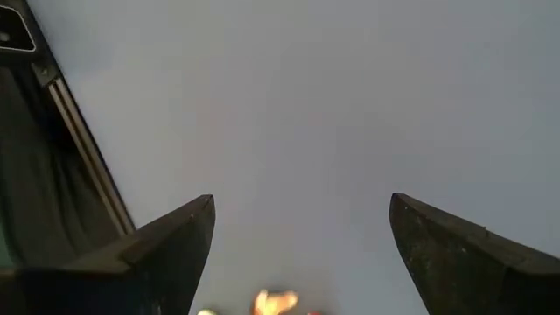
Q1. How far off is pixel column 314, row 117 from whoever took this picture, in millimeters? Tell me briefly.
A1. Looks like 198 mm.

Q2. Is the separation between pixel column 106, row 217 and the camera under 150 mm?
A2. No.

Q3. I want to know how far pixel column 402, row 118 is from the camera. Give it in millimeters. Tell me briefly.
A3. The depth is 179 mm.

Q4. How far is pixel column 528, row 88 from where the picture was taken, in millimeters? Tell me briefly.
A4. Its depth is about 155 mm.

